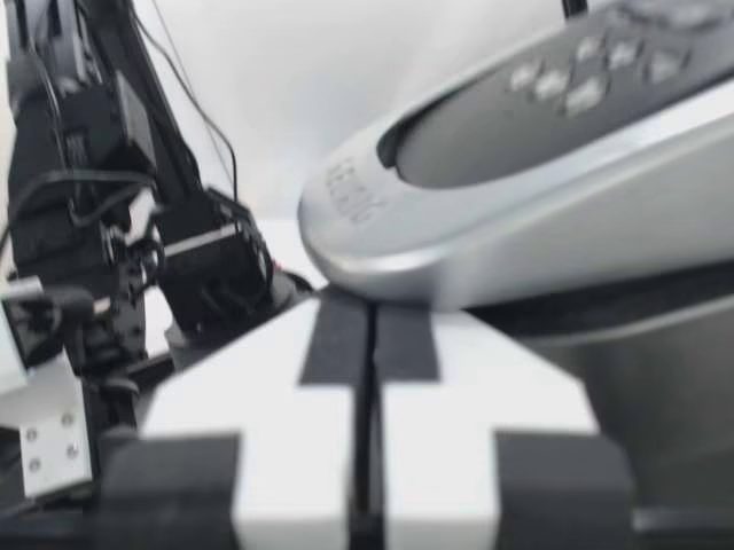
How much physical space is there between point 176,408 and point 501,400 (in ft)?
0.102

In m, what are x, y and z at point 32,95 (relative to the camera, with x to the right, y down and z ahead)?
(-0.161, -0.093, 0.356)

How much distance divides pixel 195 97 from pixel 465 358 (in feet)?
2.806

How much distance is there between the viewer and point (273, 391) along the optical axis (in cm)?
7.3

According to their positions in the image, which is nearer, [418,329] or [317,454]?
[317,454]

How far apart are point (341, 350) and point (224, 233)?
16.56 inches

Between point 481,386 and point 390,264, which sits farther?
point 390,264

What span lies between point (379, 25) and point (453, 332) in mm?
732

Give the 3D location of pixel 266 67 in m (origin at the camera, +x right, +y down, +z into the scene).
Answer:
(-0.110, -0.248, 0.826)

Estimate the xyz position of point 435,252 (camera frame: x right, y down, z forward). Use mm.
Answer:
(10, -5, 101)

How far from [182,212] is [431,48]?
398 mm

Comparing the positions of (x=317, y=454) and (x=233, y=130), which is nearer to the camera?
(x=317, y=454)

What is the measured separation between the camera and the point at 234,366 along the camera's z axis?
0.078 metres

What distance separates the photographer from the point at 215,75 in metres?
0.848

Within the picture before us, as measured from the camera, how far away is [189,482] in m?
0.060

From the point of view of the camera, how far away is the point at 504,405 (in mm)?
69

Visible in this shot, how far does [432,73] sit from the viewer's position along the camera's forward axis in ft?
2.571

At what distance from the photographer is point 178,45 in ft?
2.739

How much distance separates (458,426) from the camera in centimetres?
6.7

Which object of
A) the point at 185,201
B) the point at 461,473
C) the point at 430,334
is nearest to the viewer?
the point at 461,473

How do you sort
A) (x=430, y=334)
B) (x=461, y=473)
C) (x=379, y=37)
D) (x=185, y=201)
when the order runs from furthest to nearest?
1. (x=379, y=37)
2. (x=185, y=201)
3. (x=430, y=334)
4. (x=461, y=473)

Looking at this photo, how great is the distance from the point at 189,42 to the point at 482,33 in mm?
330

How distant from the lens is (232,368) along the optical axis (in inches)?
3.05
